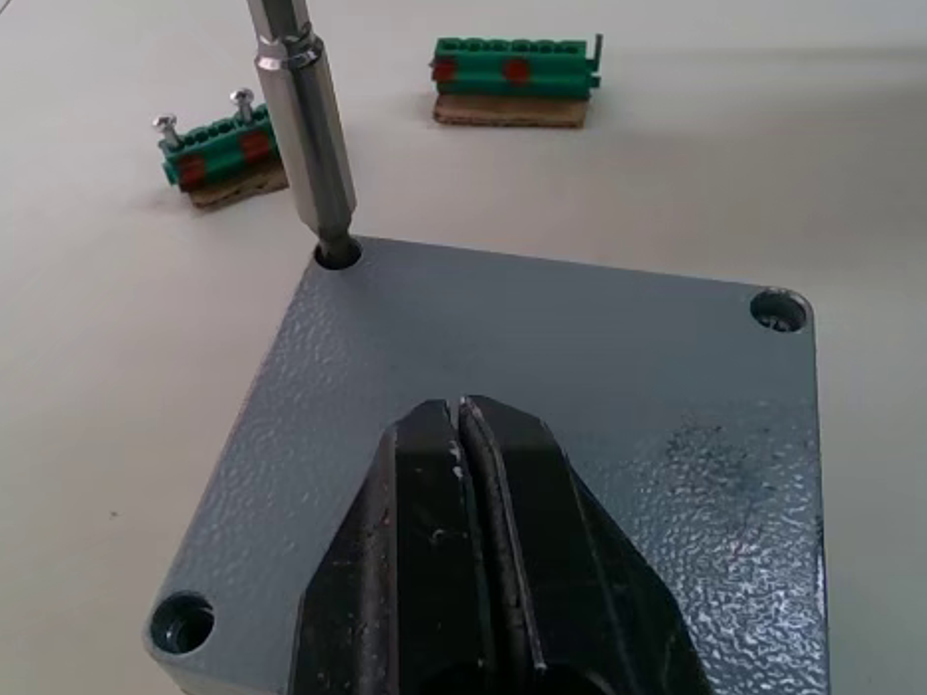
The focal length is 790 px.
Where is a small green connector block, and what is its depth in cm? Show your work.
Pixel: (469, 66)
Edges: (433, 68), (598, 68)
Size in the image = 598 - 433 = 165 px
Actual size ~ 4.9 cm
Depth = focal length * actual size / size in the image = 790 * 4.9 / 165 = 23.5 cm
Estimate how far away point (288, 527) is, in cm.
10.2
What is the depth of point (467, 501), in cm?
7.7
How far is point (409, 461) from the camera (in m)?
0.082
